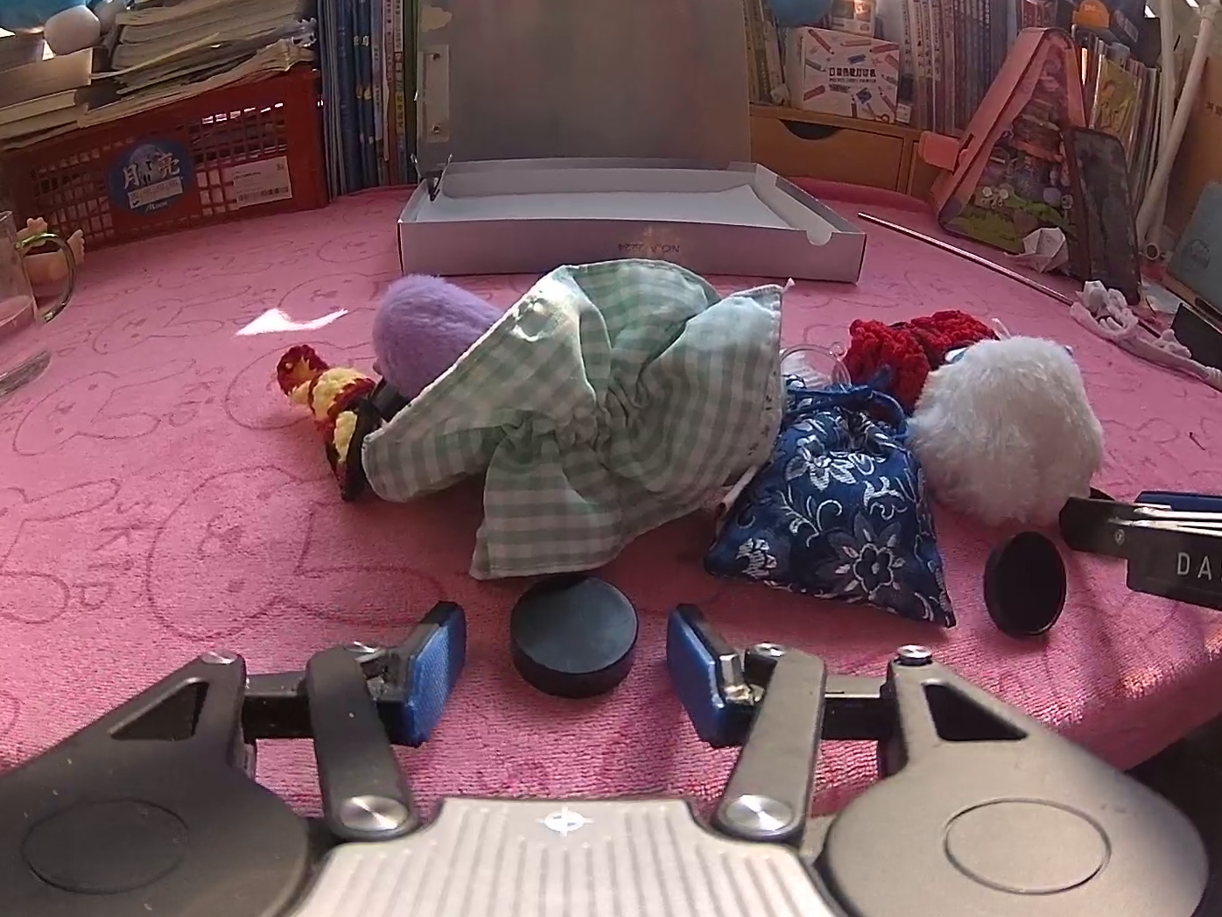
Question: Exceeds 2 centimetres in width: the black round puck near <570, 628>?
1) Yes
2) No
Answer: 1)

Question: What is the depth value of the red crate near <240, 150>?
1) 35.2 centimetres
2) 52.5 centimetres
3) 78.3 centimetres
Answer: 2)

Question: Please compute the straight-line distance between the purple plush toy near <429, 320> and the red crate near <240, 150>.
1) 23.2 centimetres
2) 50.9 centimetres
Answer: 2)

